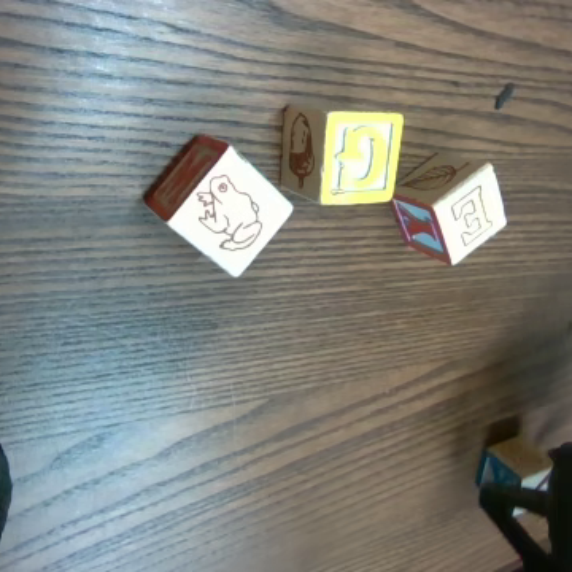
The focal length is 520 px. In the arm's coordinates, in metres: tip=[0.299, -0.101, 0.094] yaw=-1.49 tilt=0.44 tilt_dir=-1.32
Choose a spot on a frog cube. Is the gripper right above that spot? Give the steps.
Frog cube: at (213, 197)
Going straight down, the gripper lands at: (142, 280)
Offset right in the image ≈ 0.017 m
Offset up in the image ≈ 0.034 m
Image right, in the arm's axes = (cos(yaw), sin(yaw)) = (cos(-1.49), sin(-1.49)) = (0.081, -0.997)
Image up, in the arm's axes = (-sin(yaw), cos(yaw)) = (0.997, 0.081)
Move = offset right · image right + offset up · image up = 0.017 · (0.081, -0.997) + 0.034 · (0.997, 0.081) = (0.035, -0.014) m
New position = tip + move = (0.299, -0.101) + (0.035, -0.014) = (0.334, -0.115) m
Distance to move = √(0.035² + (-0.014)²) = 0.038 m
Lined up (within 0.02 m)? 0.038 ≥ 0.02, so no
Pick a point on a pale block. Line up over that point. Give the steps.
Pale block: at (447, 200)
Going straight down, the gripper lands at: (142, 280)
Offset right in the image ≈ 0.109 m
Offset up in the image ≈ 0.025 m
Image right, in the arm's axes = (cos(yaw), sin(yaw)) = (cos(-1.49), sin(-1.49)) = (0.081, -0.997)
Image up, in the arm's axes = (-sin(yaw), cos(yaw)) = (0.997, 0.081)
Move = offset right · image right + offset up · image up = 0.109 · (0.081, -0.997) + 0.025 · (0.997, 0.081) = (0.034, -0.107) m
New position = tip + move = (0.299, -0.101) + (0.034, -0.107) = (0.333, -0.208) m
Distance to move = √(0.034² + (-0.107)²) = 0.112 m
Lined up before moving (within 0.02 m)? 0.112 ≥ 0.02, so no
